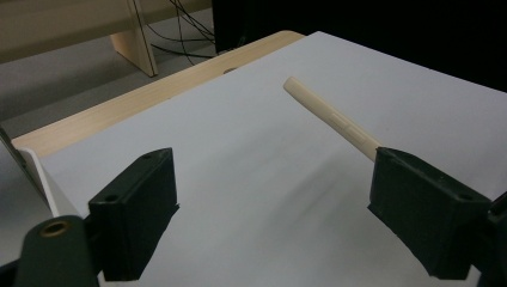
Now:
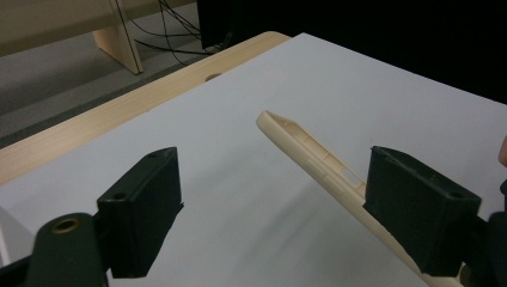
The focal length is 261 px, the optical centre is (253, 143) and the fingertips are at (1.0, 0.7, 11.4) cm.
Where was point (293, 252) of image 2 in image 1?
[309, 226]
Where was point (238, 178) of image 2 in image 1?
[256, 158]
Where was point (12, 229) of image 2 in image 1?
[57, 192]
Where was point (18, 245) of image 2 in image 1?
[63, 204]
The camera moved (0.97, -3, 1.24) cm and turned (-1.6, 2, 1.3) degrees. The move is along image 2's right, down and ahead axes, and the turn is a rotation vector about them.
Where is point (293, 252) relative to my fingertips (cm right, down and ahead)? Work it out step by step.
Match in image 1: (309, 226)
Lens distortion: small
Without the rotation = (309, 226) rotated by (1.6, -2, -1.3) degrees = (301, 216)
Parallax in y = 216 − 252 = -36 px
Pixels from centre = 216 − 143 = 73 px
Depth = (focal length × move down − pixels from centre × move ahead) / parallax = (261 × (-3) − 73 × 1.24) / (-36) = (-783 − 90.52) / (-36) = -873.52 / (-36) = 24.3 cm
Right of the camera ≈ 3.8 cm
Down from the camera ≈ 10.3 cm
Offset = (right, down, depth) − fingertips = (3.8, 10.3, 24.3) − (1.0, 0.7, 11.4) = (2.8, 9.6, 12.9) cm
Between the fingers? no
